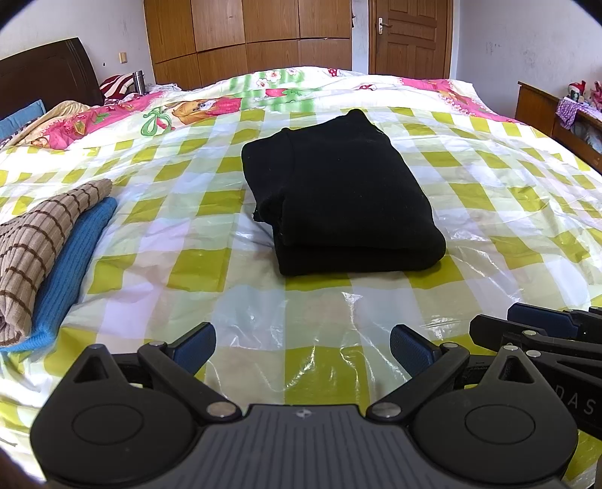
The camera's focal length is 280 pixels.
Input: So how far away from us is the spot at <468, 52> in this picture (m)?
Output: 1.748 meters.
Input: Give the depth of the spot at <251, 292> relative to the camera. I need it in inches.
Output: 9.0 inches.
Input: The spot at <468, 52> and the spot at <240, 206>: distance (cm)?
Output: 292.7 centimeters.
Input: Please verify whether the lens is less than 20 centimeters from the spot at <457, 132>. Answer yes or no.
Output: No.
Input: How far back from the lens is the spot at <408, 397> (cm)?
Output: 6.3 centimeters.
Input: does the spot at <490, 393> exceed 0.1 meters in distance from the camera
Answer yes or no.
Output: No.
